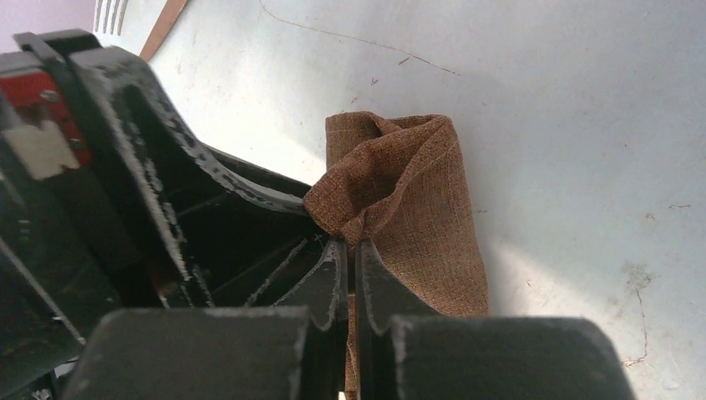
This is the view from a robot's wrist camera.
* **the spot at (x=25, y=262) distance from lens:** 7.2 cm
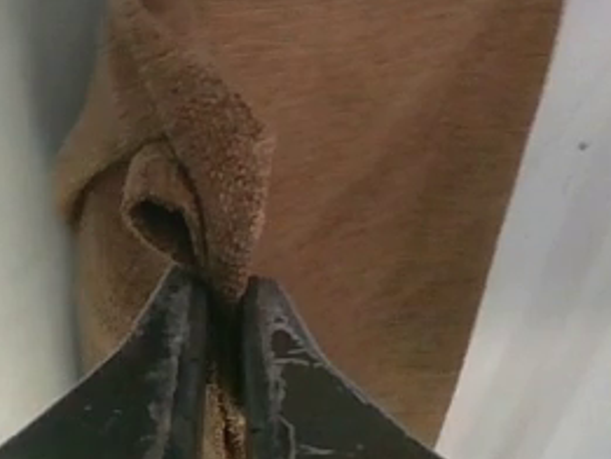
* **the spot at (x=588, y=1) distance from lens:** 36.9 cm
